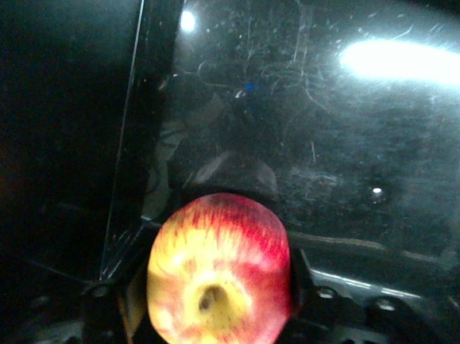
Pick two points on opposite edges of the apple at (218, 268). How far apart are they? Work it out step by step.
Actual size ≈ 5.9 cm
Opposite edges: (148, 268), (290, 268)
Size in the image = 290 - 148 = 142 px
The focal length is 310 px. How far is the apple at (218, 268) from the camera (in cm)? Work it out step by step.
Distance = focal length × actual size / size in the image = 310 × 5.9 / 142 = 12.9 cm
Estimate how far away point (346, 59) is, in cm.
15.7
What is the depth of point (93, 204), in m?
0.188
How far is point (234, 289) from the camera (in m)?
0.119
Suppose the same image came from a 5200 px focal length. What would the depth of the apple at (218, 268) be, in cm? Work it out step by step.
Distance = focal length × actual size / size in the image = 5200 × 5.9 / 142 = 216.1 cm
